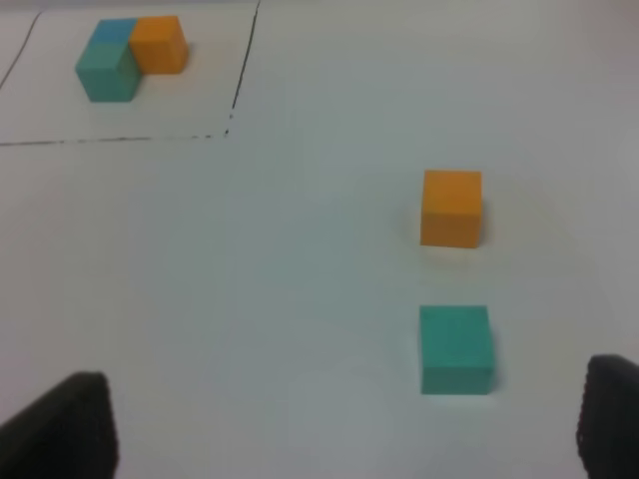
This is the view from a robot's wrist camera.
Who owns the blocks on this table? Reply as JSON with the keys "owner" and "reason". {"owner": null, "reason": "The photo doesn't show who owns the blocks."}
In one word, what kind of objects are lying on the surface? Blocks
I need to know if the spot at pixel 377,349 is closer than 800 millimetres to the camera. yes
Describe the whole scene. A pale, smooth surface holds a few small colored blocks, with some grouped together in the top left corner near thin black lines and others standing apart on the right. Dark, blurry shapes, likely the gripper's fingers, show at the lower left and right edges.
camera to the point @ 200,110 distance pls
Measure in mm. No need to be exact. 556 millimetres
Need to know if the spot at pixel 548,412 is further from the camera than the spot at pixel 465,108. no
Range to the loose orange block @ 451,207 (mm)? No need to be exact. 415 millimetres
